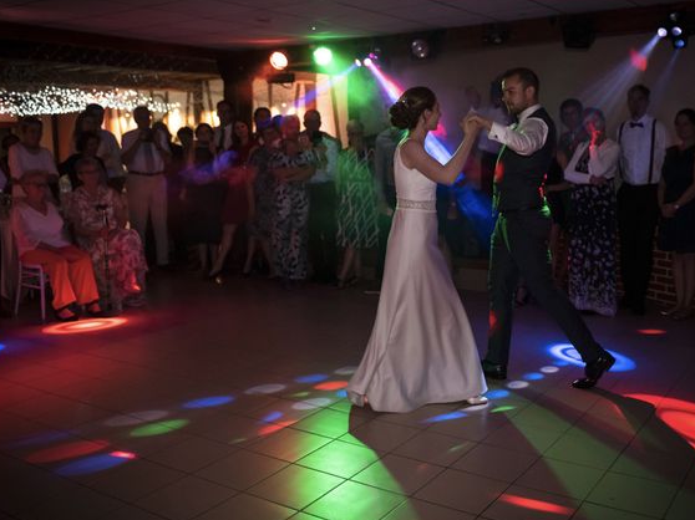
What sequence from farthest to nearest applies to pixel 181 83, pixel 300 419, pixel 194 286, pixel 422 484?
pixel 181 83 > pixel 194 286 > pixel 300 419 > pixel 422 484

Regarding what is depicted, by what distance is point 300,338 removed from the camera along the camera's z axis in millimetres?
5298

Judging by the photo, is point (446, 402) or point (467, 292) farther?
point (467, 292)

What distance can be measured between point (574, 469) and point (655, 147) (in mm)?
3641

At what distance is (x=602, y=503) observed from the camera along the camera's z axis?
2.74 m

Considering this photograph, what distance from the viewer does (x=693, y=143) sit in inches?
224

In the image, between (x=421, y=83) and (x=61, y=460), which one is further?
(x=421, y=83)

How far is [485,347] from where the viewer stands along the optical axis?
5.04m

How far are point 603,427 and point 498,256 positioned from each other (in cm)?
111

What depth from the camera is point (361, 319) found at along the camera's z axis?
19.4 feet

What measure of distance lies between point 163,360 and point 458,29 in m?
5.13

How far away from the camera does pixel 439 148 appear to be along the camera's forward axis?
7.83 metres

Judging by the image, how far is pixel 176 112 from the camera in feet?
45.9

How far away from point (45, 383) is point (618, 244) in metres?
4.83

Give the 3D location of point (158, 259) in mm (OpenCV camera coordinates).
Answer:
(-2104, -6, 8266)

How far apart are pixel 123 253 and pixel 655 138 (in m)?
4.45

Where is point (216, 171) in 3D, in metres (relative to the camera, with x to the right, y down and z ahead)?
(-1.41, -0.95, 7.96)

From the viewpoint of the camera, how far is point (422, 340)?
371 centimetres

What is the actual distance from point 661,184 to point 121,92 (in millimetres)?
10569

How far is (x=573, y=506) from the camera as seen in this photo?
107 inches

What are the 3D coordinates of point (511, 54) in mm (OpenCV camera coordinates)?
(1756, -2210, 7980)

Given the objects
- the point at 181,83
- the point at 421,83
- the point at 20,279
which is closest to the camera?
the point at 20,279

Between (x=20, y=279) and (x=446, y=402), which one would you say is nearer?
(x=446, y=402)
